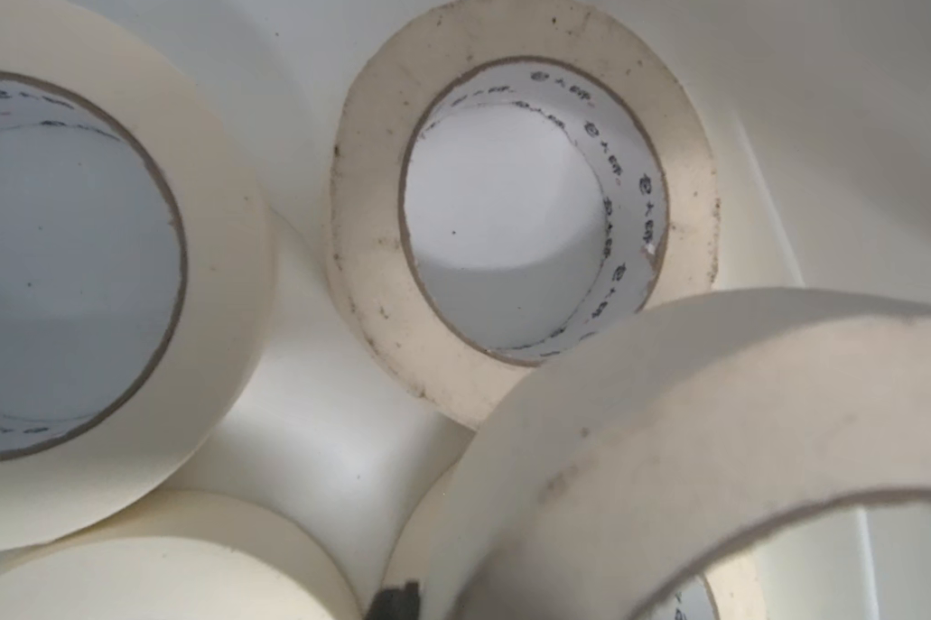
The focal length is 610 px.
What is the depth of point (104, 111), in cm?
14.2
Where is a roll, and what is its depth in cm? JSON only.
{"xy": [526, 69], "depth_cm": 17.7}
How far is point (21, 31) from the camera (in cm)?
13.7
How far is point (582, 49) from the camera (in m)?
0.176
